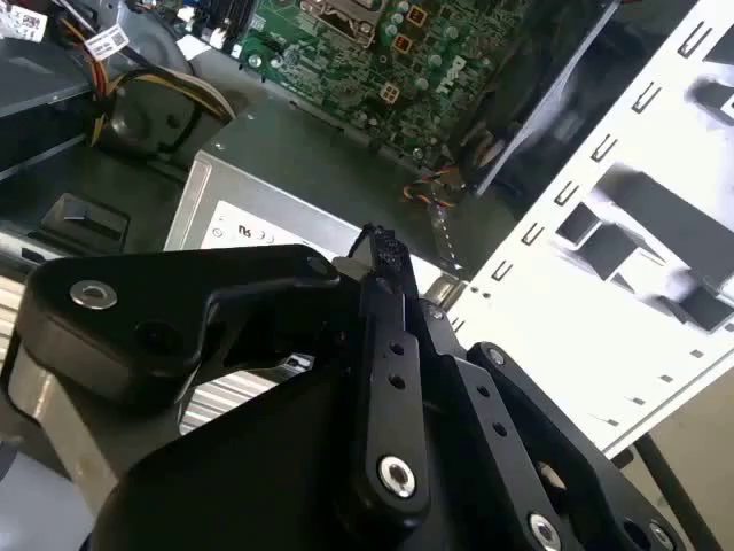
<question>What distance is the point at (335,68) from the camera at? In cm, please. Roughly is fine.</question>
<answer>I'd say 31 cm.</answer>
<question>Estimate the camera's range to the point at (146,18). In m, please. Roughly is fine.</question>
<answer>Estimated at 0.30 m.</answer>
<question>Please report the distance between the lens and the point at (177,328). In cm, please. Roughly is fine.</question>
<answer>Roughly 7 cm from the viewpoint.</answer>
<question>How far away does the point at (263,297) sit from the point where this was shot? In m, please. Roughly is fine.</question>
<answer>About 0.09 m.</answer>
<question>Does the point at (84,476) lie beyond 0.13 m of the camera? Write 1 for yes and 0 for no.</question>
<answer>0</answer>
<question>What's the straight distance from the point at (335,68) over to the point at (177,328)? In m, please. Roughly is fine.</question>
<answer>Looks like 0.28 m.</answer>
